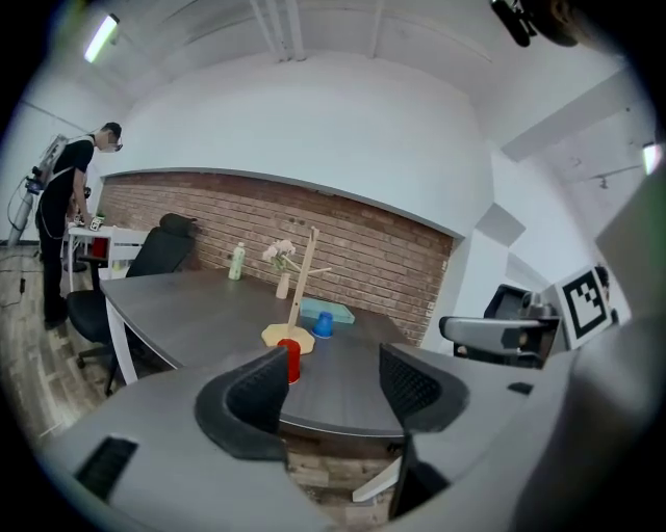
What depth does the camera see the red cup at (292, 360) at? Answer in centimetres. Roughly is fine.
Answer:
~29 centimetres
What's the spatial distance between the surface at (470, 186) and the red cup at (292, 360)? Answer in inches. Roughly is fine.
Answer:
~56 inches
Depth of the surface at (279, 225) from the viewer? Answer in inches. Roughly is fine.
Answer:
~40 inches
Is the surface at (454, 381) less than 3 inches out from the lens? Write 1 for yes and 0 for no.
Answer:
1
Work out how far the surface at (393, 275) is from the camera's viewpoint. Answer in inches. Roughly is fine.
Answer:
~40 inches
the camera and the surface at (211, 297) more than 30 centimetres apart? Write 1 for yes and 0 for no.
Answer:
1
